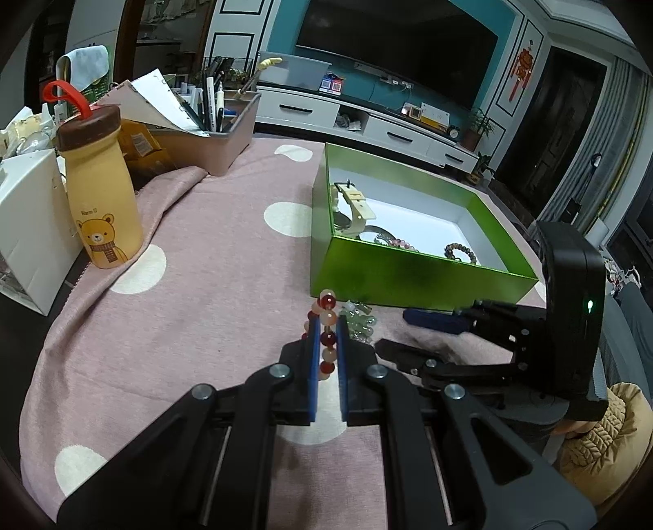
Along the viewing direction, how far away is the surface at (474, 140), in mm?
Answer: 1966 mm
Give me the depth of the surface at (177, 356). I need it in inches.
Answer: 5.9 in
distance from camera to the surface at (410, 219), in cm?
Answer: 37.6 cm
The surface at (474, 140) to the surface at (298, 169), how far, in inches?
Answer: 95.0 in
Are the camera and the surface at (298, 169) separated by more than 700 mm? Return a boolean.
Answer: False
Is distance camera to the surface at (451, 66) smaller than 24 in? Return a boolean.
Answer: False
